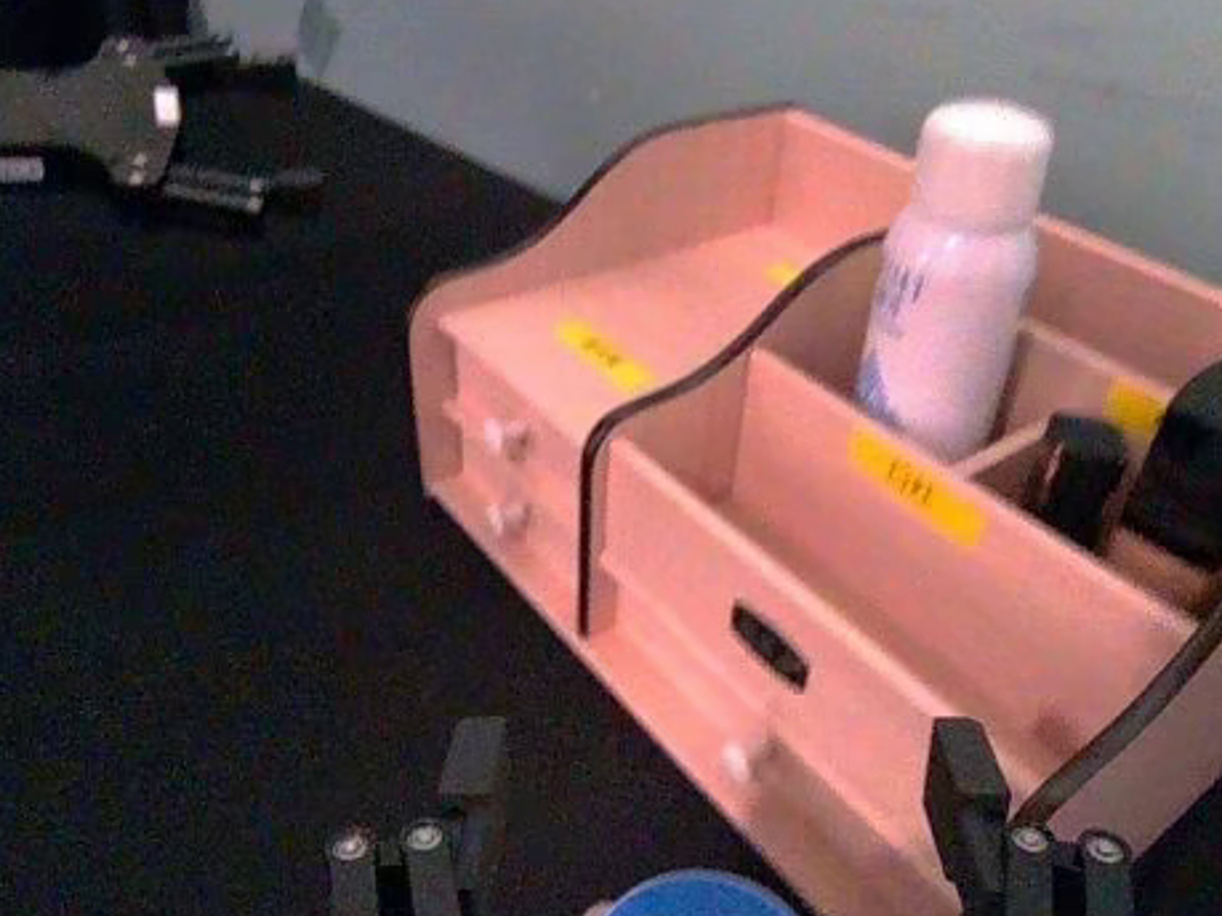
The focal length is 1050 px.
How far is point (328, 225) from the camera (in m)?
0.652
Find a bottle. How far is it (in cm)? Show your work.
Location: (962, 243)
Edge pixels: (884, 257), (1026, 294)
Size in the image = sqrt((1026 - 884)^2 + (294 - 257)^2) = 147 px
Physical size ≈ 4.1 cm
Distance from the camera = focal length * physical size / size in the image = 1050 * 4.1 / 147 = 29.3 cm
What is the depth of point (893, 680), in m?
0.249
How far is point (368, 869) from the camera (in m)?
0.131
